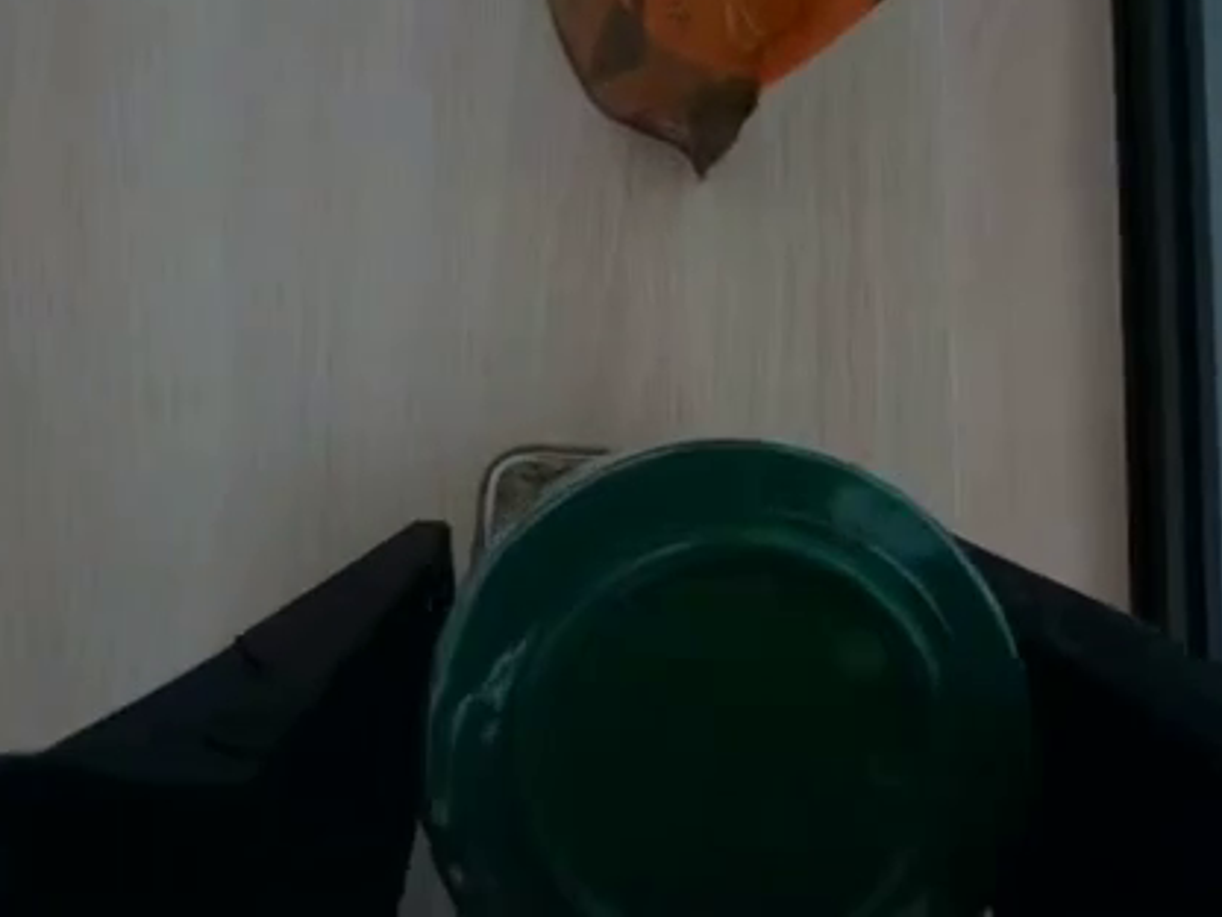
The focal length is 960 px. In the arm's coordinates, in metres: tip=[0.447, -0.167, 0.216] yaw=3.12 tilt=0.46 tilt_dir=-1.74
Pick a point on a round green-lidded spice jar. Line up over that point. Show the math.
Round green-lidded spice jar: pixel (727, 683)
Going straight down, the gripper lands at: (673, 555)
Gap right in the picture ≈ -0.003 m
Gap up in the picture ≈ -0.006 m
Picture right, in the arm's axes = (cos(yaw), sin(yaw)) = (cos(3.12), sin(3.12)) = (-1.000, 0.022)
Picture up, in the arm's axes = (-sin(yaw), cos(yaw)) = (-0.022, -1.000)
Move = gap right * picture right + gap up * picture up = -0.003 * (-1.000, 0.022) + (-0.006) * (-0.022, -1.000) = (0.003, 0.006) m
New position = tip + move = (0.447, -0.167) + (0.003, 0.006) = (0.450, -0.161) m
Distance to move = sqrt(0.003^2 + 0.006^2) = 0.007 m
Lined up to begin with (within 0.02 m)? 0.007 < 0.02, so yes
